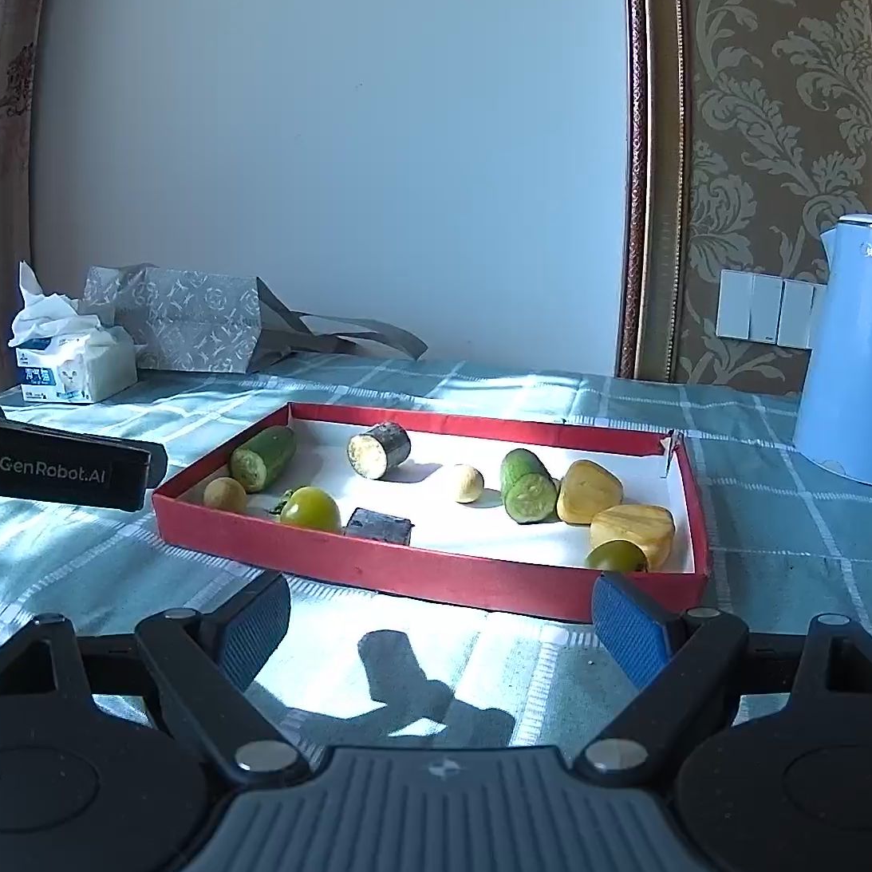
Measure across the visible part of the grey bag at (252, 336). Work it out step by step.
Real size: about 10.8 cm
Endpoints: (248, 372), (260, 279)
Size in the image = sqrt((260 - 248)^2 + (372 - 279)^2) = 94 px
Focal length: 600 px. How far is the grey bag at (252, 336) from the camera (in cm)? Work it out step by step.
Distance from the camera = focal length * real size / size in the image = 600 * 10.8 / 94 = 68.9 cm
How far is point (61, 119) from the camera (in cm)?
97.4
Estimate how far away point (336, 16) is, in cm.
78.0
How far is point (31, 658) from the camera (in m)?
0.071
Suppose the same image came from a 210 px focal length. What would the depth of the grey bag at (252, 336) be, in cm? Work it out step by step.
Distance from the camera = focal length * real size / size in the image = 210 * 10.8 / 94 = 24.1 cm
